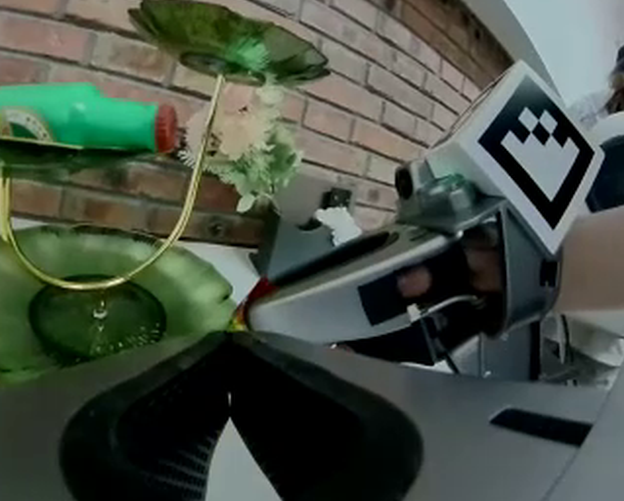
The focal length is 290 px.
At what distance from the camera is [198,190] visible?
0.441m

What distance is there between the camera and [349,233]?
47.6 centimetres

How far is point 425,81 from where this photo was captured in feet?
2.118

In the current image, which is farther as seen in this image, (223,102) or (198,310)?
(223,102)

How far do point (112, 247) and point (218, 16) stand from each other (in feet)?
0.904

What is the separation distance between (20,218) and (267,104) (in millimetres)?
402

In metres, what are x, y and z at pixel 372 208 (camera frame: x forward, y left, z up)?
(0.697, -0.141, 0.094)

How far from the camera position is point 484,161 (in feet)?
0.391

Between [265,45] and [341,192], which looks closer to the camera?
[265,45]

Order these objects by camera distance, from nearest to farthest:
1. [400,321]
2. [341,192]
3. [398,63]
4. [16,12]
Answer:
[400,321] < [16,12] < [341,192] < [398,63]

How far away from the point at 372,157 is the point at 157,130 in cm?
59.6

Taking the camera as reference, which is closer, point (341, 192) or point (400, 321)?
point (400, 321)

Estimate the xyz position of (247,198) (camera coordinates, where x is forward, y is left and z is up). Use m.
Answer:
(0.399, 0.088, 0.071)

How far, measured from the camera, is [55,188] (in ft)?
1.018

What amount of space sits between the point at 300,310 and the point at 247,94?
0.291 metres

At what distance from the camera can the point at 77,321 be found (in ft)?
0.650

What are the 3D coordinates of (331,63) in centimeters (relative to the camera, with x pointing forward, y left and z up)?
(48.6, -5.3, 33.8)

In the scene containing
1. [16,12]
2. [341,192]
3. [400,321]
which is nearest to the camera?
[400,321]

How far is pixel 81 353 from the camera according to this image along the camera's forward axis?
0.176 meters

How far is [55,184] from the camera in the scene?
1.010ft

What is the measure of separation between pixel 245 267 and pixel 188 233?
0.113m

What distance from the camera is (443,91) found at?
695 mm

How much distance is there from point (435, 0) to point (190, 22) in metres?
0.739
